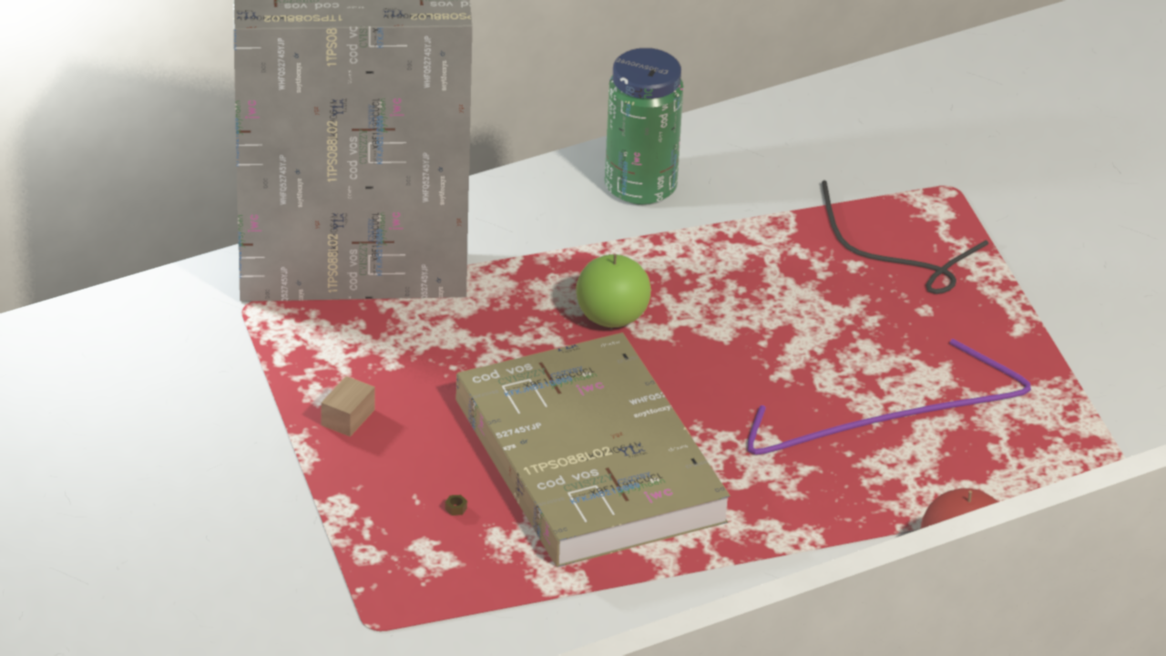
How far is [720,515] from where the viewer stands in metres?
3.436

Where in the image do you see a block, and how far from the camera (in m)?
(347,405), 3.500 m

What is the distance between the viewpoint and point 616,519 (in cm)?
339.7

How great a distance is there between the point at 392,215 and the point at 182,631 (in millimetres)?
455

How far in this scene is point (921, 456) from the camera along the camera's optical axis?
3515 millimetres

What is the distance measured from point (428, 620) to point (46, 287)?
701 mm

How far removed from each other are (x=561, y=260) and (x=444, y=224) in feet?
0.466

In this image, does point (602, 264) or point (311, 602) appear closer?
point (311, 602)

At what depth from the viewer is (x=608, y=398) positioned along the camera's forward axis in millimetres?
3512

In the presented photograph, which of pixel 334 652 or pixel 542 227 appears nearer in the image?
pixel 334 652

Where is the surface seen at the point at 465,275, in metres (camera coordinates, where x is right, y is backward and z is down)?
(-0.102, -3.639, -0.045)

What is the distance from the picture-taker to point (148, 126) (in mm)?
3819

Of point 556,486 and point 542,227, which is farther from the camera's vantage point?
point 542,227

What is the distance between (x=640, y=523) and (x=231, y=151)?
68.6 cm

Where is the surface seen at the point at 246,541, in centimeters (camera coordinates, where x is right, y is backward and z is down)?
(-27.2, -340.7, 17.2)

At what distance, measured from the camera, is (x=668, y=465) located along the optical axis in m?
3.450

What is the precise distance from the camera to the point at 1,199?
12.424 ft

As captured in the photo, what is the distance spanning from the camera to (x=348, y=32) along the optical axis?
346.6cm
